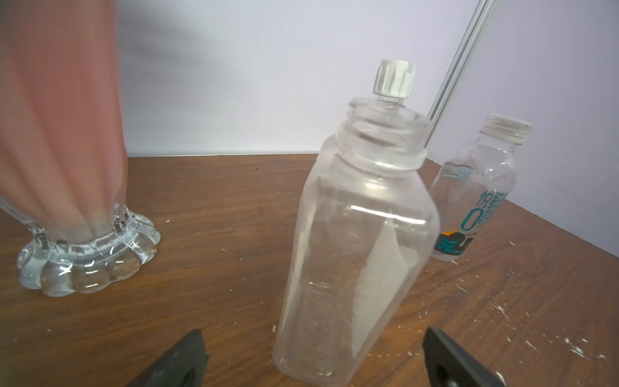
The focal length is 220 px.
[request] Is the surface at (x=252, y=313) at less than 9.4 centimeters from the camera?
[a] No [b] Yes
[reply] [a]
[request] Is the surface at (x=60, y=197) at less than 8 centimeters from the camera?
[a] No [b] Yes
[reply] [a]
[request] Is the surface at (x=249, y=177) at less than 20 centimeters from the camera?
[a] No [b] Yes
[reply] [a]
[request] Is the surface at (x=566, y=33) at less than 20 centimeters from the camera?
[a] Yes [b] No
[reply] [b]
